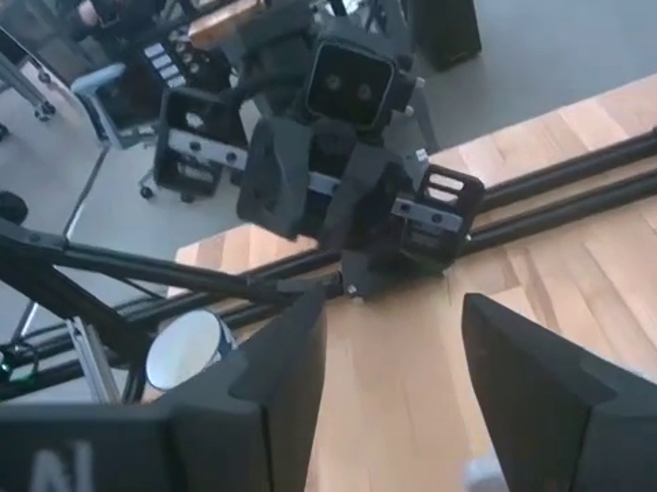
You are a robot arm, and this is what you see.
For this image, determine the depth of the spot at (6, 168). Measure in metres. Roughly 3.925 m.
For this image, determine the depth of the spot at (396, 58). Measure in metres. Roughly 0.246 m.
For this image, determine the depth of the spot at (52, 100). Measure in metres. Roughly 4.504 m.
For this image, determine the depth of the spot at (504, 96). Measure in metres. Roughly 1.954 m.
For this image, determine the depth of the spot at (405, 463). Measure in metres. Roughly 0.388 m.
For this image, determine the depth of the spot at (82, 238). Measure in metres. Roughly 2.613 m.
